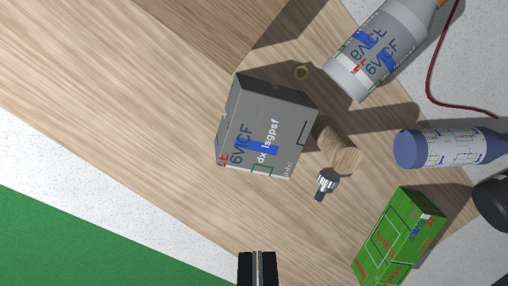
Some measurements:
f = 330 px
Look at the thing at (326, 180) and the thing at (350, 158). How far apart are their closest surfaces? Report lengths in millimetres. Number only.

43

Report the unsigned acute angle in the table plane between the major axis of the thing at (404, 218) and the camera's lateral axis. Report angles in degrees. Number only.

71

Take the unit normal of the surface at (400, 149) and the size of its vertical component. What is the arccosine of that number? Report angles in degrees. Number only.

90

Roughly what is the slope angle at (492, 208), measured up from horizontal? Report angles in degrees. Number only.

90

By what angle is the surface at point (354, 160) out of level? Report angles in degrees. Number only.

0

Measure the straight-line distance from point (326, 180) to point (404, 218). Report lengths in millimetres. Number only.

129

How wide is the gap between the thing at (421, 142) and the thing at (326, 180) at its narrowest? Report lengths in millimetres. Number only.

78

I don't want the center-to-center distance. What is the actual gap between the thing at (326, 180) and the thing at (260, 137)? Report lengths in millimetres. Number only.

57

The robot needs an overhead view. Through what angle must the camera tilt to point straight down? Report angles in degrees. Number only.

29

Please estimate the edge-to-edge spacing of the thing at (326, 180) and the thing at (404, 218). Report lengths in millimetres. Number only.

103

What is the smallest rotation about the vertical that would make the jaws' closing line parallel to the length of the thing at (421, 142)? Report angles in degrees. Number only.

3

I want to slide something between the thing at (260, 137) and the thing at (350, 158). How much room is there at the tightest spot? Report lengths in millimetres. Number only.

22

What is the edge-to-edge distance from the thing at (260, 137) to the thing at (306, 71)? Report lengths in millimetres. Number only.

12

